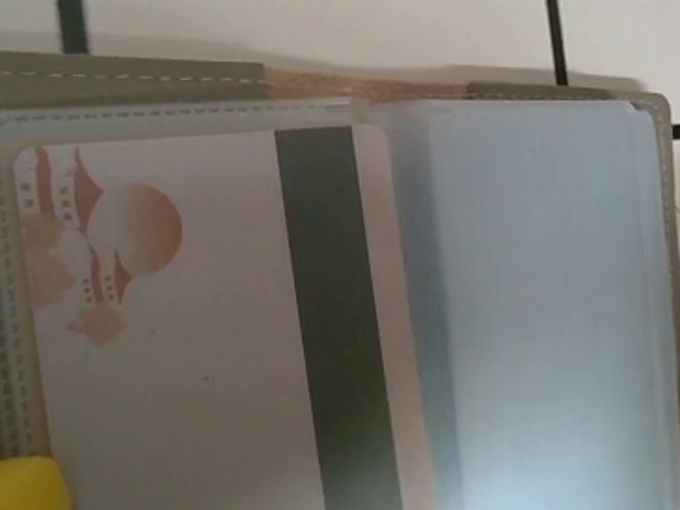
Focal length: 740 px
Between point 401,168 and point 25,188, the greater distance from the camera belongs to point 401,168.
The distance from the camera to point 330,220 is 11.9 cm.
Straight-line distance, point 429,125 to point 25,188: 6.6 cm.
